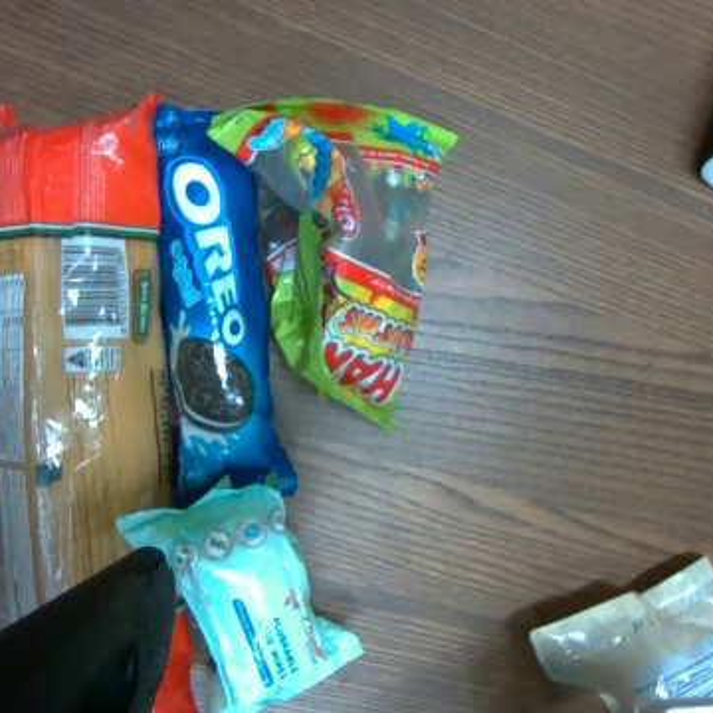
Operator: Scanning the image from right to left, is the spaghetti packet near column 58, row 377 passed before the blue Oreo pack near column 214, row 317?
Robot: No
Operator: Of the two sideways gaps around the spaghetti packet near column 58, row 377, is the gap to the left border the smaller one?
Robot: Yes
